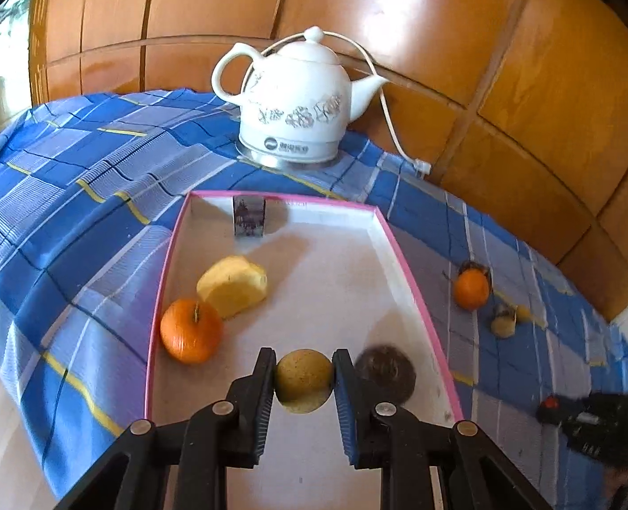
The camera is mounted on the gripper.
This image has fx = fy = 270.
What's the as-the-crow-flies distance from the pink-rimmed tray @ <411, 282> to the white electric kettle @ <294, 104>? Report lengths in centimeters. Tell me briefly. approx 23.9 centimetres
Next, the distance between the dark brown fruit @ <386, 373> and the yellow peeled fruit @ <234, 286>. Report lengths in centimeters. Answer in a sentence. My estimate is 11.5 centimetres.
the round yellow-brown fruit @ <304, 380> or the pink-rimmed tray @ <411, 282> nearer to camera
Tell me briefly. Closer: the round yellow-brown fruit
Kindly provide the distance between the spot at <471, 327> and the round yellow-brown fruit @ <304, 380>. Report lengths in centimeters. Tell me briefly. Looks like 22.9 centimetres.
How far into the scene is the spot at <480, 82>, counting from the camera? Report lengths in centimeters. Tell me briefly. Roughly 33.9 centimetres from the viewpoint.
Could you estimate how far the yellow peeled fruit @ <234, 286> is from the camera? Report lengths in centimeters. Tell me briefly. 17.7 centimetres, roughly.
